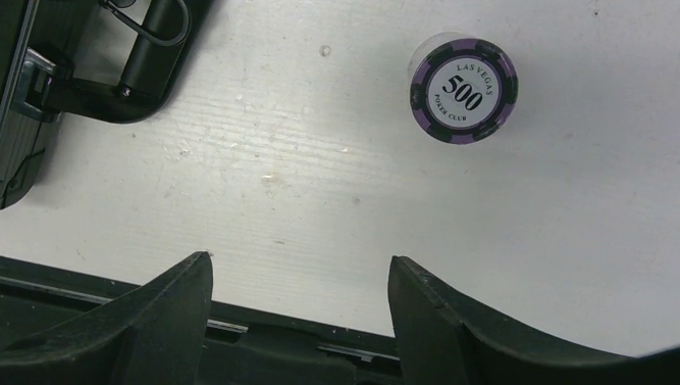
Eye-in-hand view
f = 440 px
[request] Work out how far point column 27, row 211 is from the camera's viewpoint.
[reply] 29.5 cm or so.
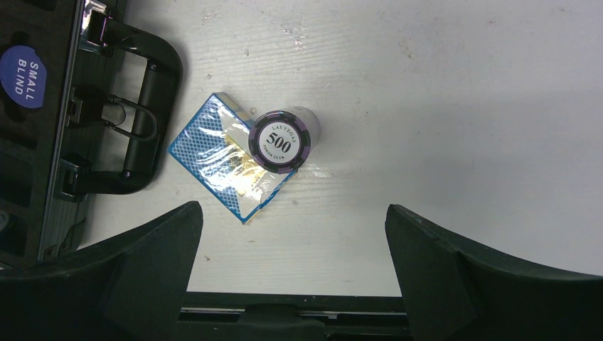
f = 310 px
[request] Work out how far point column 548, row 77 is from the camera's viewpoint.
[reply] 22.4 cm or so.
